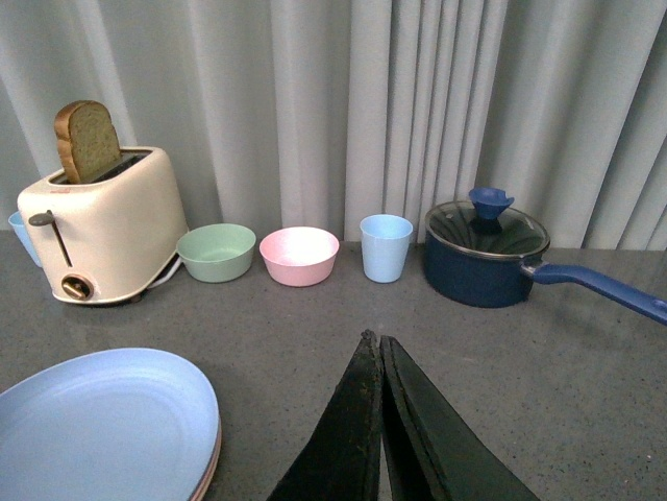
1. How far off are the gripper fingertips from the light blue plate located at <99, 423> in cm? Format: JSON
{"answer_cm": 38.2}
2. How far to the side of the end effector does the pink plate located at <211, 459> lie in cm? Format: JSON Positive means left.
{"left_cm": 10.5}
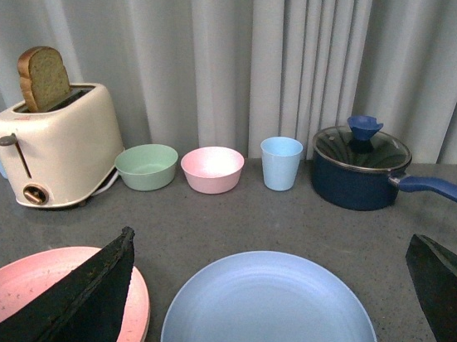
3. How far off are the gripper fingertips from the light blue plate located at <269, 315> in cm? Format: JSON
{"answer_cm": 32.0}
